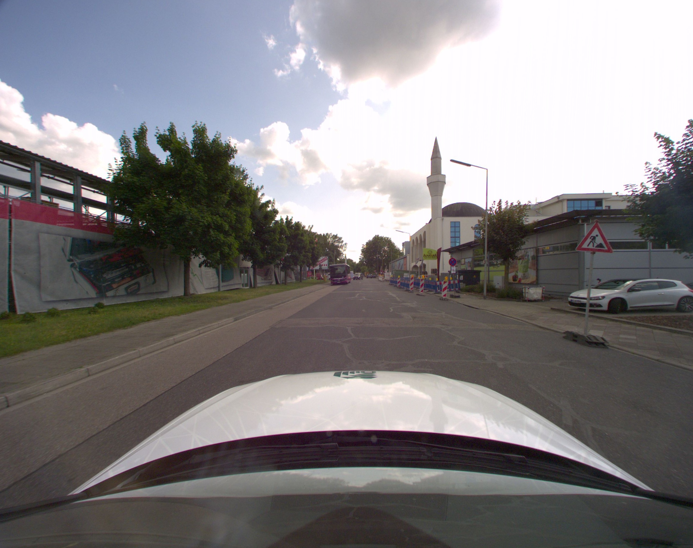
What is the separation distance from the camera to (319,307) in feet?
40.2

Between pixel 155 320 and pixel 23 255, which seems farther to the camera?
pixel 23 255

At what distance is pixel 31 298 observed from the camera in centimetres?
933

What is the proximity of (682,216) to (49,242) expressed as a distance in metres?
22.3

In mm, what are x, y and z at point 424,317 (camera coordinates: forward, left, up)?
(9223, -2586, -1585)

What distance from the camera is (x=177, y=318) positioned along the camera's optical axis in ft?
29.6

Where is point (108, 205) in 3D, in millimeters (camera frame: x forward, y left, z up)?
(13358, 12528, 3415)

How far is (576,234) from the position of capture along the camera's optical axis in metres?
16.1

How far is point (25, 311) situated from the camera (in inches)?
360

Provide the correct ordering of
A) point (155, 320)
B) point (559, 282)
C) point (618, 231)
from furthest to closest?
point (559, 282), point (618, 231), point (155, 320)

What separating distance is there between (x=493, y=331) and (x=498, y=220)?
1338 cm

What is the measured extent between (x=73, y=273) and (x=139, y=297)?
3249 millimetres

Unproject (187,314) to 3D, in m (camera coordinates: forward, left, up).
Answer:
(10.03, 6.33, -1.61)

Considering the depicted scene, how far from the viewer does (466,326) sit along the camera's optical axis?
7659 millimetres

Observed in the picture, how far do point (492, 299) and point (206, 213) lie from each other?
55.4ft

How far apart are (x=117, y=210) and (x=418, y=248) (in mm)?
64822

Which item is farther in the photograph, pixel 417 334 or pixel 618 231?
pixel 618 231

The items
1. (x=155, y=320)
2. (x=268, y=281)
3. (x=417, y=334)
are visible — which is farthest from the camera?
(x=268, y=281)

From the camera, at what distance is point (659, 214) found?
901 centimetres

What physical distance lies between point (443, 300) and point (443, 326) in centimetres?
916

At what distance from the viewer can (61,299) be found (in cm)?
1021

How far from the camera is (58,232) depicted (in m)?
10.3
